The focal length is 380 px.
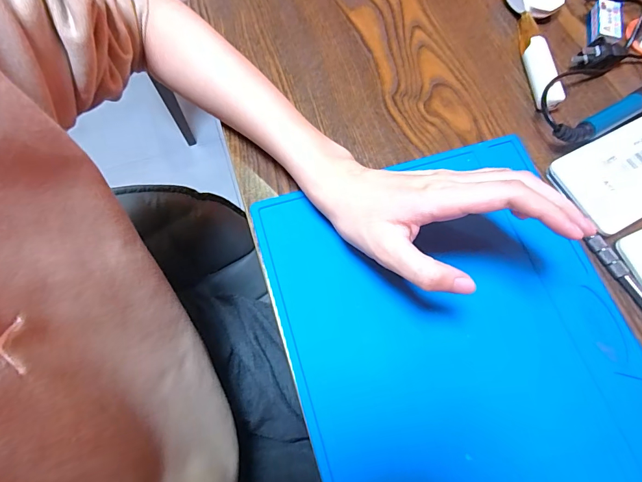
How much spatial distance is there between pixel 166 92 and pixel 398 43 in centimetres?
97.7

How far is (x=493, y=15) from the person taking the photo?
373 millimetres

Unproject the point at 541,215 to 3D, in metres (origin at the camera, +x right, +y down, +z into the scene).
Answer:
(0.116, -0.013, 0.190)

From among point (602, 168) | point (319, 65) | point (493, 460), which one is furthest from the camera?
point (319, 65)

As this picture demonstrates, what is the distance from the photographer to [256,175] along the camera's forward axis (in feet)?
1.005

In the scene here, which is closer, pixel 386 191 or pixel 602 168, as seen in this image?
pixel 386 191

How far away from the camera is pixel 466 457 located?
227 mm

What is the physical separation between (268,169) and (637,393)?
11.99 inches

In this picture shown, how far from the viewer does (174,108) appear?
46.70 inches

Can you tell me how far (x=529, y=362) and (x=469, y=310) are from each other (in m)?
0.050

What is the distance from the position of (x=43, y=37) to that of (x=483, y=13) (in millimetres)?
370

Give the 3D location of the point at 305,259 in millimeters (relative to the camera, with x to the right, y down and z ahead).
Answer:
(-10, 14, 279)

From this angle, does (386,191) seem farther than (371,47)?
No

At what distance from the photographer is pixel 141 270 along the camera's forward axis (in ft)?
0.971

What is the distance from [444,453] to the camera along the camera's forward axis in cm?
23.0

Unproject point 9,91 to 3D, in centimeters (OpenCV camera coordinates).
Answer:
(-14.9, -7.2, 19.5)

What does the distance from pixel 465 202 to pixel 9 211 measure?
242 mm

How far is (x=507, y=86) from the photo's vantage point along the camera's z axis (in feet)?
1.099

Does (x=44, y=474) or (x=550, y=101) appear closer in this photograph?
(x=44, y=474)

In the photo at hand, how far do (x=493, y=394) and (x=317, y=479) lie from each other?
303 millimetres

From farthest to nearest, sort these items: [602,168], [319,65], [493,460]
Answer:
1. [319,65]
2. [602,168]
3. [493,460]

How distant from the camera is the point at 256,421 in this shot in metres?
0.447

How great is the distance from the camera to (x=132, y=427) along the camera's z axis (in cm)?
30.5
